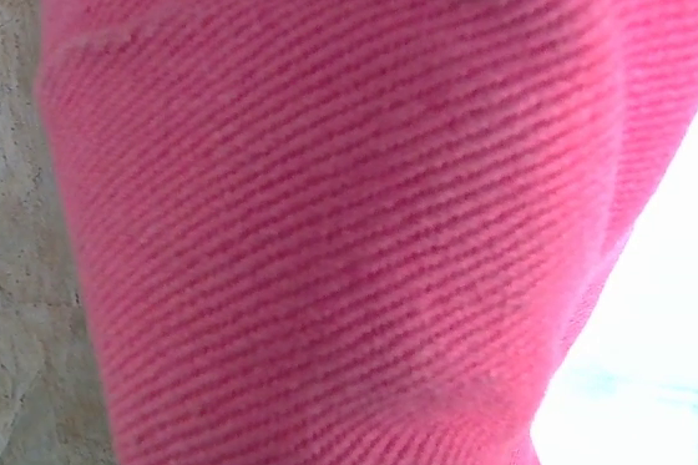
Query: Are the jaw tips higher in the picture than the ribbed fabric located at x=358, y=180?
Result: no
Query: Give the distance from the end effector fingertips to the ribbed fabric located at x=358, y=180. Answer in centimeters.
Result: 6.0 centimetres
